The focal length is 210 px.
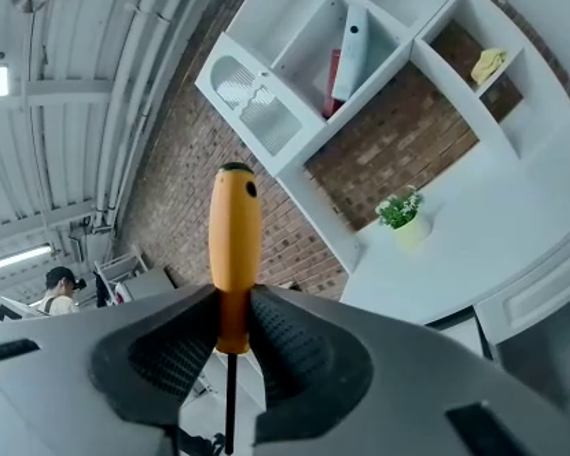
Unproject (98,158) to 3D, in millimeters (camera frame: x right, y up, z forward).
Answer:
(-2164, 737, 1704)

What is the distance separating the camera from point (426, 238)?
0.678 m

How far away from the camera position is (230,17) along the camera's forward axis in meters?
0.856

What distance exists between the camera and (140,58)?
3.296ft

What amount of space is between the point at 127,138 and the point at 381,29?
2001 mm

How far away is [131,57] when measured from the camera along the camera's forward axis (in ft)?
2.620

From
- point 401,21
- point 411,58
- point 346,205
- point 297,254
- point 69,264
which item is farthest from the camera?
point 69,264

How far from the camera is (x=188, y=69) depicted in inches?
44.65

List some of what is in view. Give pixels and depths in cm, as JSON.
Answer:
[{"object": "potted plant", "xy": [401, 209], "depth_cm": 71.3}]

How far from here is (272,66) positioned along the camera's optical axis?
0.654 metres

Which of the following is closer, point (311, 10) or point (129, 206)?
point (311, 10)

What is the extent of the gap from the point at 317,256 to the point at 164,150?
1.579 meters

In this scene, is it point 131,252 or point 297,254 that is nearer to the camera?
point 297,254

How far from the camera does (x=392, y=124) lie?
836 millimetres

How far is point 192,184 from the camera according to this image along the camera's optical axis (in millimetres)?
1551

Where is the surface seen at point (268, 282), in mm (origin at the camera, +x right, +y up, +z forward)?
(-114, -404, 1554)

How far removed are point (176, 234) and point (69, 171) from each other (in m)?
1.538

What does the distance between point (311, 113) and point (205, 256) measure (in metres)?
1.564
